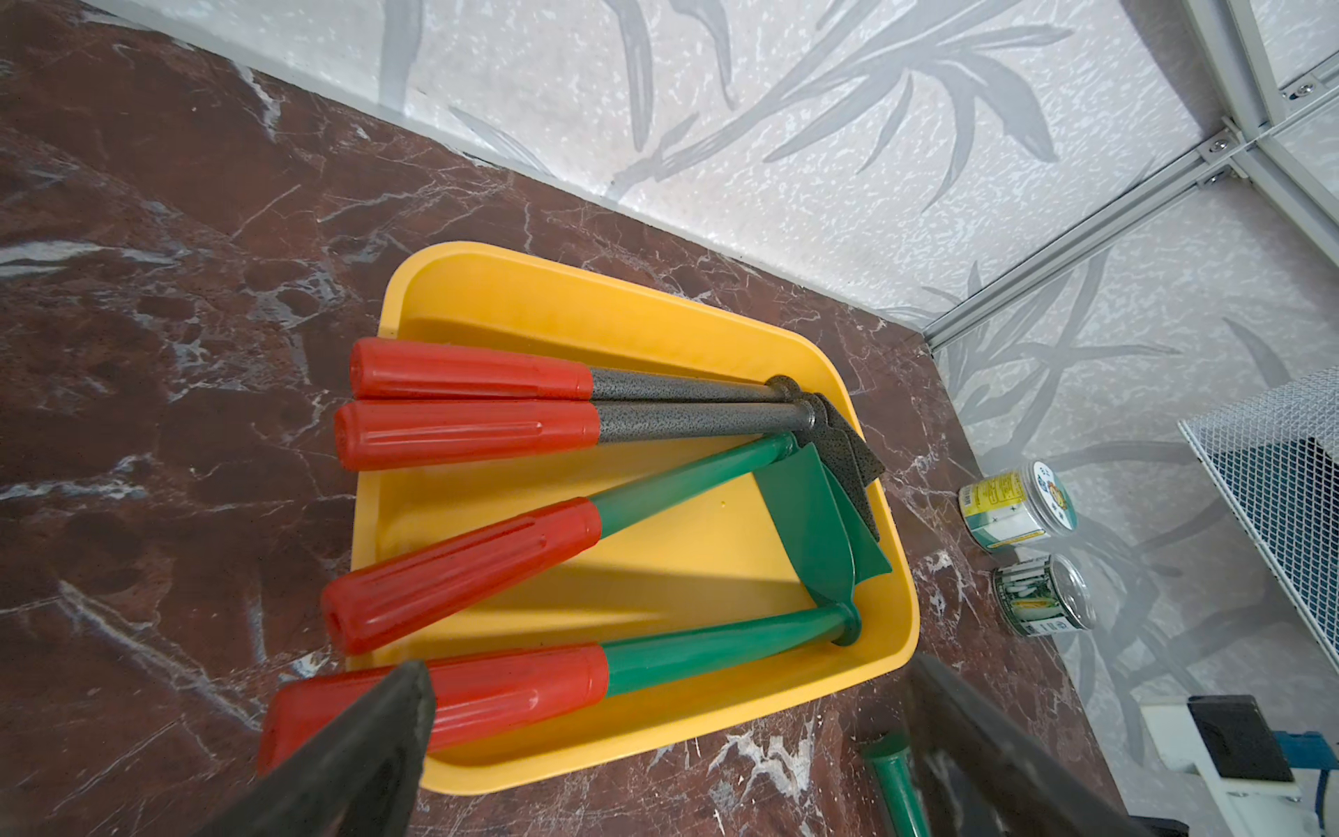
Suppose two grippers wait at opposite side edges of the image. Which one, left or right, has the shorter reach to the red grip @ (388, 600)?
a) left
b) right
a
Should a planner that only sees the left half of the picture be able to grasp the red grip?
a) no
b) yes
b
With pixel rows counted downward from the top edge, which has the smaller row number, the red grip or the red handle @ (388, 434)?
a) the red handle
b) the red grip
a
